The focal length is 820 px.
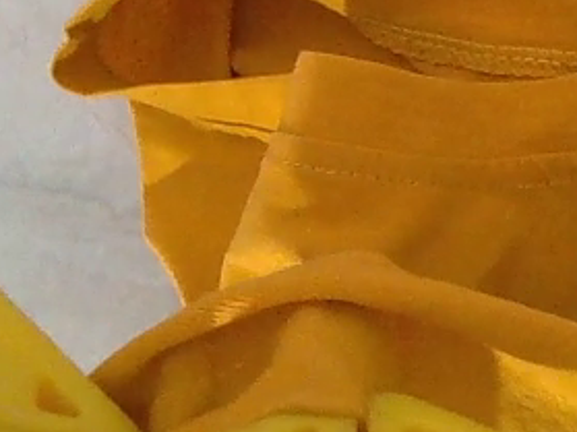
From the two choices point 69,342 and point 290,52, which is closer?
point 290,52

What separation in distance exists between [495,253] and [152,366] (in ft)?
0.281

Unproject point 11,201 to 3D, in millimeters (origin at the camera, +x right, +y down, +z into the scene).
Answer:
(-87, -5, 264)

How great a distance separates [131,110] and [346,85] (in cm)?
9.6

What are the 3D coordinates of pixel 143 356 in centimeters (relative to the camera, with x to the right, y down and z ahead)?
(-1.8, 1.8, 10.9)

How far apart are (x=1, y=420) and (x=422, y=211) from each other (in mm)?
91

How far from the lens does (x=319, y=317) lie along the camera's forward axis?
3.93 inches

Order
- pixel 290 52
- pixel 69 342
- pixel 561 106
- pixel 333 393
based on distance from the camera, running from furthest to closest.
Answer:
pixel 69 342
pixel 290 52
pixel 561 106
pixel 333 393

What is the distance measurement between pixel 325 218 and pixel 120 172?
0.338 ft

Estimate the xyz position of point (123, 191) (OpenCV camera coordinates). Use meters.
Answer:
(-0.048, -0.008, 0.245)

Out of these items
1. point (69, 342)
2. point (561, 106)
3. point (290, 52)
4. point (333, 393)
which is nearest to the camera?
point (333, 393)

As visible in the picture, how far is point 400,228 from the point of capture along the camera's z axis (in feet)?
0.527

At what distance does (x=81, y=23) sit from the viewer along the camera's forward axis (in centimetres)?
20.5

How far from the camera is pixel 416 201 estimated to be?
0.532ft

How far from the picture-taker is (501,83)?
0.558 feet

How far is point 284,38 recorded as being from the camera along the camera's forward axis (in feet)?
0.690

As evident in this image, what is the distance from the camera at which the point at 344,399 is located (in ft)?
0.284

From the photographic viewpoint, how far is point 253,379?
10.1cm

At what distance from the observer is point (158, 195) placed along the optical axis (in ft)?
0.760

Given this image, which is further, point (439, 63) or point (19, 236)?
point (19, 236)

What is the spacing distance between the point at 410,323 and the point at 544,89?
0.280 ft

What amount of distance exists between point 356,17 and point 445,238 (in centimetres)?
5.9
